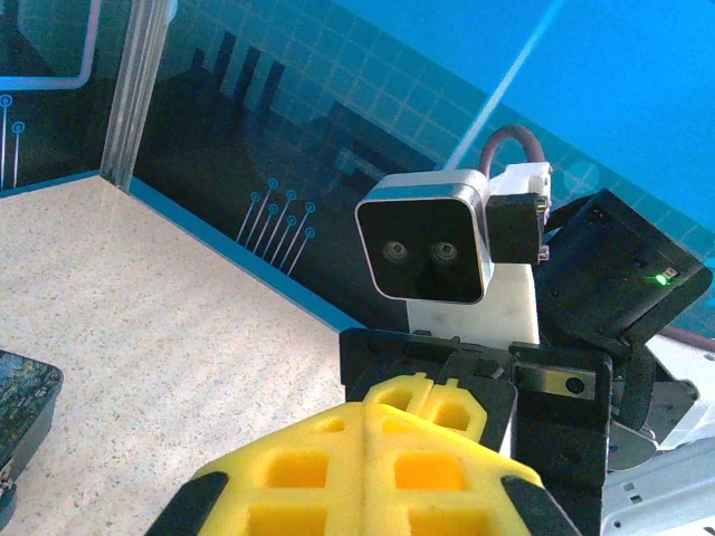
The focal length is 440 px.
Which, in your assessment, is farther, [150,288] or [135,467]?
[150,288]

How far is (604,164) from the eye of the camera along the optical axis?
563 millimetres

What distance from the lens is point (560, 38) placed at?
526mm

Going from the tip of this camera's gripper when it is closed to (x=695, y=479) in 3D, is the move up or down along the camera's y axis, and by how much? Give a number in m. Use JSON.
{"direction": "down", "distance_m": 0.134}

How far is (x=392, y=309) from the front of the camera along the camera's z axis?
73.7 centimetres

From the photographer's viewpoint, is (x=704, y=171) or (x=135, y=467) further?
(x=704, y=171)

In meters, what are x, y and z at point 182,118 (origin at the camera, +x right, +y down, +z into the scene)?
(-0.293, -0.249, 0.725)

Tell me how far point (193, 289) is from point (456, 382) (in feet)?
1.815

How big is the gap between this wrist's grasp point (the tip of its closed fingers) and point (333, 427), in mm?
15

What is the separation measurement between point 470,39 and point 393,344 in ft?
1.695

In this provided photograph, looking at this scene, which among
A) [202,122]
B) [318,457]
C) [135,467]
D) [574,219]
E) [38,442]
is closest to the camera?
[318,457]

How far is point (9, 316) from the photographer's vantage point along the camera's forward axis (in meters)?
0.463

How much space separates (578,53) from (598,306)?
0.458 m

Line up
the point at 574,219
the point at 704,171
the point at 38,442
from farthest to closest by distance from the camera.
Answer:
the point at 704,171, the point at 38,442, the point at 574,219

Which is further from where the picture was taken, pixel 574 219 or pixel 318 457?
pixel 574 219

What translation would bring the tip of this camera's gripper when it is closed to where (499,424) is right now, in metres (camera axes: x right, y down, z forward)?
(0.039, 0.011, 0.030)

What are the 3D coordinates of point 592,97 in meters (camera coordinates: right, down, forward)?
(0.294, -0.213, 0.539)

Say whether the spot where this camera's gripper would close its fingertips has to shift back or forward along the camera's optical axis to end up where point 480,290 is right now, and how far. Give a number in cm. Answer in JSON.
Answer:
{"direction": "forward", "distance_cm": 5.3}

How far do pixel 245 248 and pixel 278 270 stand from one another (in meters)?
0.073

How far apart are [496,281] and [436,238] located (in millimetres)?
32

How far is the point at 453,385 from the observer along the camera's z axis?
0.139m

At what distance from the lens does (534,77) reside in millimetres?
549

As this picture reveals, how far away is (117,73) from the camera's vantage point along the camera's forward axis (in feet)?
2.245

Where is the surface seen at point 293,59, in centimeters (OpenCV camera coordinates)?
(-9.4, -30.3, 63.1)

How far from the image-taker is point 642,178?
1.826ft

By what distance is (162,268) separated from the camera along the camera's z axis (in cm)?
63.0

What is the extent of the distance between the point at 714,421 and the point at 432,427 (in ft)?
0.926
